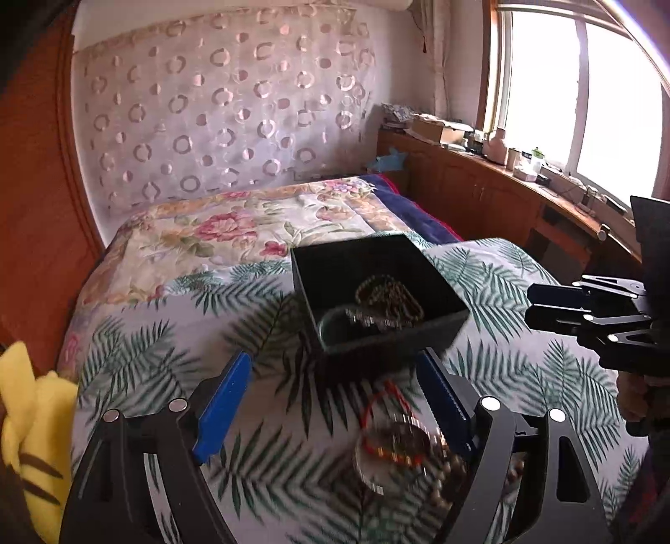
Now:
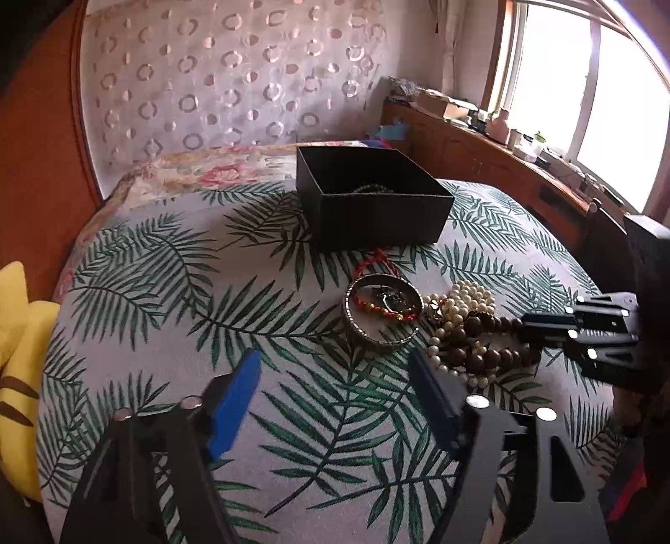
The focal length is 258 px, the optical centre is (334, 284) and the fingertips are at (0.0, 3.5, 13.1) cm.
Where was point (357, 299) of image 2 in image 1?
[366, 445]
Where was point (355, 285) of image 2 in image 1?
[364, 433]
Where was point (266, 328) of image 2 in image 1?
[281, 478]
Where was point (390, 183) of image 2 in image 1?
[397, 274]
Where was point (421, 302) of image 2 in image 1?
[430, 440]
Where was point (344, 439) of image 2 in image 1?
out of view
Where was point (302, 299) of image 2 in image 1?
[313, 447]
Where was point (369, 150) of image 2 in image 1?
[371, 241]
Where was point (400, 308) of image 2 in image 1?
[408, 451]
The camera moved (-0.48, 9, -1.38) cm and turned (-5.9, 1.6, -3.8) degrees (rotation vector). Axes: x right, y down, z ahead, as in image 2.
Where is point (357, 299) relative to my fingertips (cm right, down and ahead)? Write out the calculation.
Same point in image 1: (366, 445)
Lens distortion: too large to triangulate
Depth: about 18.6 cm
Right of the camera = (x - centre x) * depth / focal length = (357 - 334) * 18.6 / 258 = 1.7 cm
Down from the camera = (y - centre y) * depth / focal length = (299 - 284) * 18.6 / 258 = 1.1 cm
Offset = (right, down, depth) - fingertips = (1.7, 1.1, 18.6) - (0.0, 3.5, 13.1) = (1.7, -2.4, 5.5) cm
Between the fingers? no
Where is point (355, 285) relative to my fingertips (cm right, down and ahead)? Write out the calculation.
Same point in image 1: (364, 433)
Lens distortion: too large to triangulate
Depth: about 18.6 cm
Right of the camera = (x - centre x) * depth / focal length = (355 - 334) * 18.6 / 258 = 1.5 cm
Down from the camera = (y - centre y) * depth / focal length = (285 - 284) * 18.6 / 258 = 0.1 cm
Offset = (right, down, depth) - fingertips = (1.5, 0.1, 18.6) - (0.0, 3.5, 13.1) = (1.5, -3.4, 5.5) cm
Between the fingers? no
